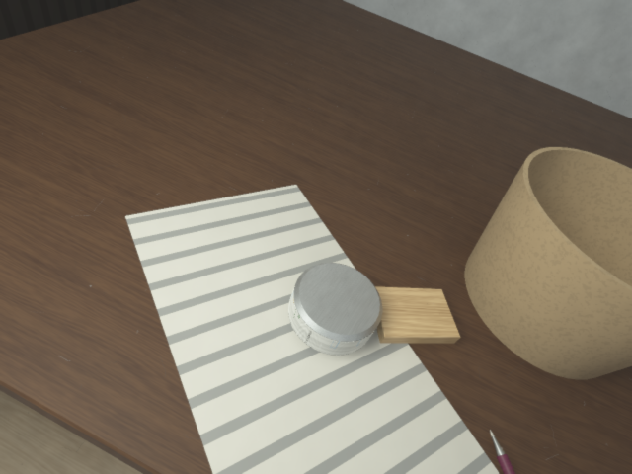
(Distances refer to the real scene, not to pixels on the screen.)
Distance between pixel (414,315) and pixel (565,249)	14.4 cm
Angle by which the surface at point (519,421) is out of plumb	90 degrees
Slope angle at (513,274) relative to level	83 degrees
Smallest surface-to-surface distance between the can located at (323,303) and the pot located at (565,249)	12.5 cm
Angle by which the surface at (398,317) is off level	0 degrees
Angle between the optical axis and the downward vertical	44 degrees
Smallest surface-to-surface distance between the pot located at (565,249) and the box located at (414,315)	4.2 cm
